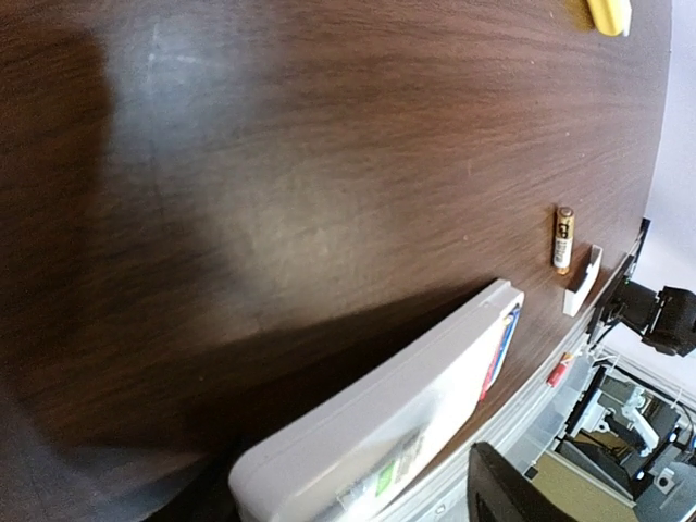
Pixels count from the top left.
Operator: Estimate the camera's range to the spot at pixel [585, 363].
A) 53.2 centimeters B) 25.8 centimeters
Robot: A
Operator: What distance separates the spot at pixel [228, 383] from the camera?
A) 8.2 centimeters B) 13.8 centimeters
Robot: A
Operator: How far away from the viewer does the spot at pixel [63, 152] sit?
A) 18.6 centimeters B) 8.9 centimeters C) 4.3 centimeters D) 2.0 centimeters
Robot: C
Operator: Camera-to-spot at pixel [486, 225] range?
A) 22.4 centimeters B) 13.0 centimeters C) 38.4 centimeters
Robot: B
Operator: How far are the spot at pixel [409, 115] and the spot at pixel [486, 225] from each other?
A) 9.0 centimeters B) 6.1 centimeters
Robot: B
